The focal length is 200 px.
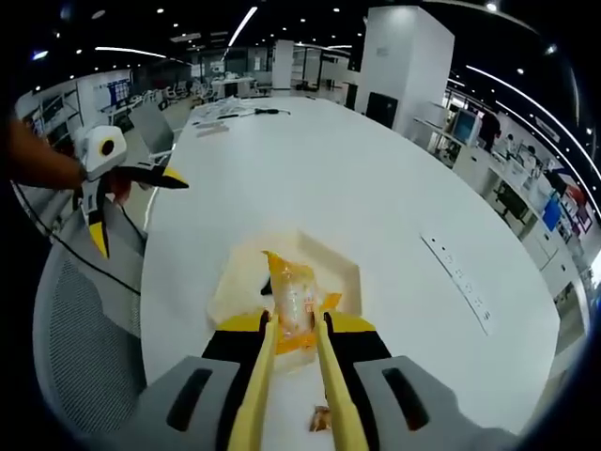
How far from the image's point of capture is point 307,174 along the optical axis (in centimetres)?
52.9

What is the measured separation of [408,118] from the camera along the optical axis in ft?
7.17

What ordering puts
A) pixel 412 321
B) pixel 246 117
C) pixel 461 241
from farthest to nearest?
pixel 246 117 → pixel 461 241 → pixel 412 321

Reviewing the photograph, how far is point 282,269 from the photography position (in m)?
0.14

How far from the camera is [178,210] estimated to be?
39.0 cm

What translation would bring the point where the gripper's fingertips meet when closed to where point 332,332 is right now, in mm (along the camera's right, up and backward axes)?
(4, 7, 48)

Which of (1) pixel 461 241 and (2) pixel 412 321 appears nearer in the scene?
(2) pixel 412 321

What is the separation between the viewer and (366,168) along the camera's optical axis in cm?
59.7

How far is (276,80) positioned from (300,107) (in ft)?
16.43

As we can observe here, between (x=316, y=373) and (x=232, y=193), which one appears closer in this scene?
(x=316, y=373)

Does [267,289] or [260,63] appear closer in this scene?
[267,289]

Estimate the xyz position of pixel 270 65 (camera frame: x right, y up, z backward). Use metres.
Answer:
(-0.827, 4.891, -4.529)

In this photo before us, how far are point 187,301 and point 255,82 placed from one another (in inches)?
242.62

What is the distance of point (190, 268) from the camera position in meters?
0.30

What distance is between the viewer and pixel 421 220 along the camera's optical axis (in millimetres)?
440

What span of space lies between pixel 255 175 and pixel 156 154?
0.98 metres

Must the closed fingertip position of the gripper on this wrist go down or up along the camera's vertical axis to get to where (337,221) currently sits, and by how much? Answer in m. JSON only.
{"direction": "up", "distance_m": 0.066}

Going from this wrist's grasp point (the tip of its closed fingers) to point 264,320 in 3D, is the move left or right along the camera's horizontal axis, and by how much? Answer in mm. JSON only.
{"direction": "left", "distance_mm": 28}

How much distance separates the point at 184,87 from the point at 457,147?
725.7 cm

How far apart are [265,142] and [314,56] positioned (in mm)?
6155

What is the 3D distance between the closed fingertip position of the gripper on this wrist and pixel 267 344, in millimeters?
62

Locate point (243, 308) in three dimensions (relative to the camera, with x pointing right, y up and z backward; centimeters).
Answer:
(-7.7, -11.6, -25.6)

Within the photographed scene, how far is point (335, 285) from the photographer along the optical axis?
0.29 metres

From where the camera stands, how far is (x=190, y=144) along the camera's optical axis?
658 mm

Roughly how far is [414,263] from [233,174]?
19.23 inches

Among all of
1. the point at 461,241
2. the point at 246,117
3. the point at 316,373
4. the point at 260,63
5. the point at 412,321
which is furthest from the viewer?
the point at 260,63

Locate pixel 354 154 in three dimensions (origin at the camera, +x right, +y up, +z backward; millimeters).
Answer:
(203, 259, -665)
